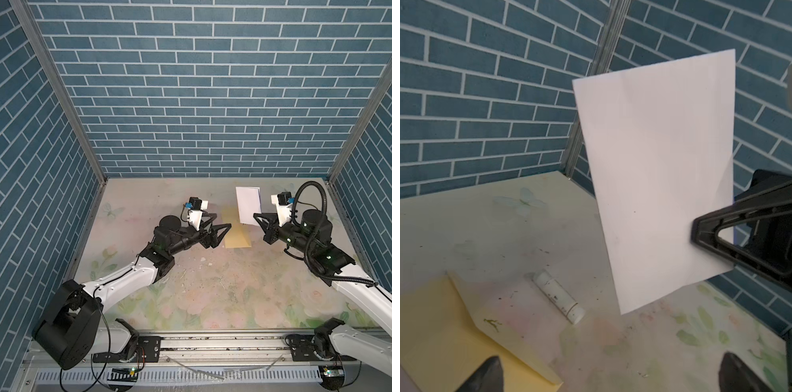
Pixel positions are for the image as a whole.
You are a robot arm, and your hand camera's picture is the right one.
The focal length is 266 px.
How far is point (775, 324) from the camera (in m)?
0.65
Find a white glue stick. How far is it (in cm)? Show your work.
Position in the image: (558, 297)
Opposite edges: (536, 272), (580, 319)
Size in the image = sqrt((580 - 536)^2 + (319 - 272)^2) = 64 px
Actual size ≈ 9.9 cm
Depth = focal length * actual size / size in the image = 266 * 9.9 / 64 = 41.1 cm
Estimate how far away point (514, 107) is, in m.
0.59
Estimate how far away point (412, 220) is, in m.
0.45
